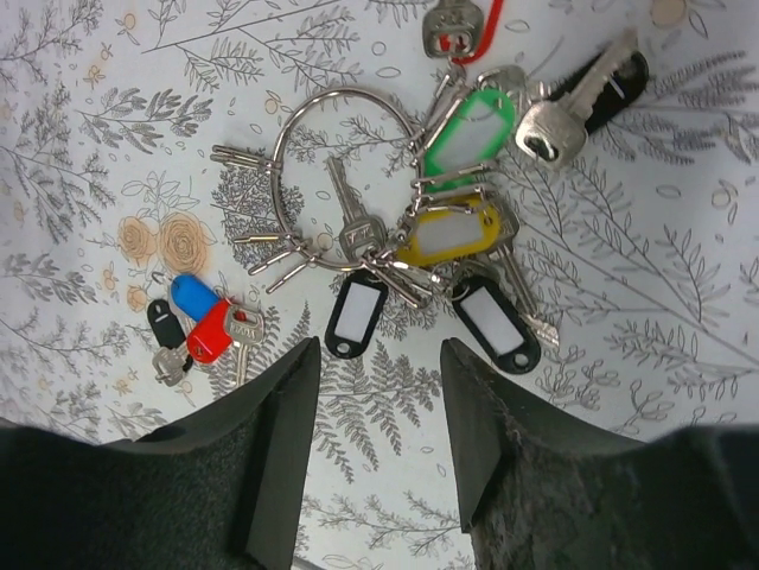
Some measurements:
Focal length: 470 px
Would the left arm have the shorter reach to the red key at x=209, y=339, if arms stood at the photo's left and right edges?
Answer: yes
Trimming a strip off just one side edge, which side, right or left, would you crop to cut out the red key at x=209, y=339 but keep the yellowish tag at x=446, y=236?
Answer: left
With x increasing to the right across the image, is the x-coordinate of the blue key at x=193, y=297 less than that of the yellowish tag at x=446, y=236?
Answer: yes
